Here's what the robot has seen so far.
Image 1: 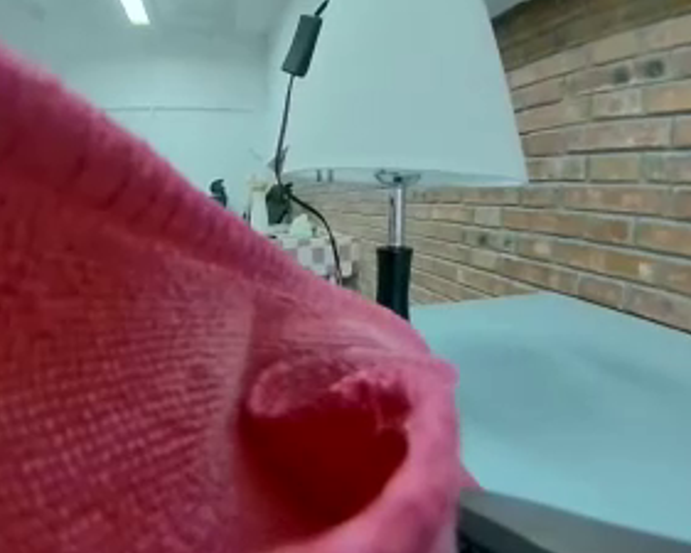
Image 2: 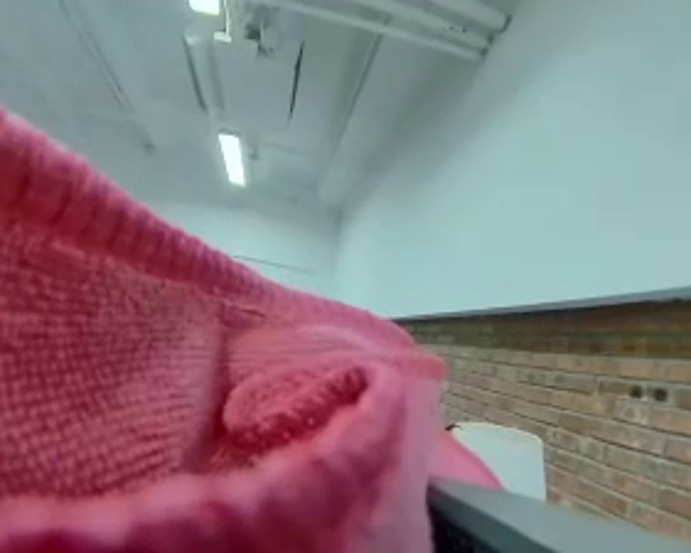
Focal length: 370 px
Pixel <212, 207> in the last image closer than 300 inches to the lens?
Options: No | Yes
Yes
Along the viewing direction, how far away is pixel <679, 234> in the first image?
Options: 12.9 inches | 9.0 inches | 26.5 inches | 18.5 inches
18.5 inches
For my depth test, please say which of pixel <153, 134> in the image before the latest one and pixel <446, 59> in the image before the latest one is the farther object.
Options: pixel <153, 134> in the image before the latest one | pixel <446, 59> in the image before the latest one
pixel <153, 134> in the image before the latest one
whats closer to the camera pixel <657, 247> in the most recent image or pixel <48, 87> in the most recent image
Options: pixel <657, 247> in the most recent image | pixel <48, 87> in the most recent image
pixel <657, 247> in the most recent image
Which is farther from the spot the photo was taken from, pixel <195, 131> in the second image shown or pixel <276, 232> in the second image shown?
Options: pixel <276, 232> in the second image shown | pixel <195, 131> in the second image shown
pixel <276, 232> in the second image shown
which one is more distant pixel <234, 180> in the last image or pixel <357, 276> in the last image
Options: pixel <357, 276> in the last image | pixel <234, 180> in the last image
pixel <234, 180> in the last image
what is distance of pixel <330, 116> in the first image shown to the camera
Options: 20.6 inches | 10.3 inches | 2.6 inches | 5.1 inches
10.3 inches
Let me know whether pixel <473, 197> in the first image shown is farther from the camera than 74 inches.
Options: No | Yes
No
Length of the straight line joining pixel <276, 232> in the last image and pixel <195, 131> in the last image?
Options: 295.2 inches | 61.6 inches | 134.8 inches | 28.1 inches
61.6 inches
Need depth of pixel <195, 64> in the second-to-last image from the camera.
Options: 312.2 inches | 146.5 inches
146.5 inches
